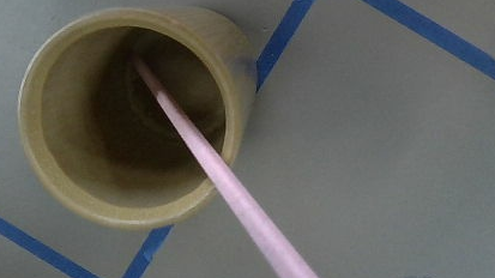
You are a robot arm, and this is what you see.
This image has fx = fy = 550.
check: width of the cup < 40 millimeters? (Y/N)
Answer:
N.
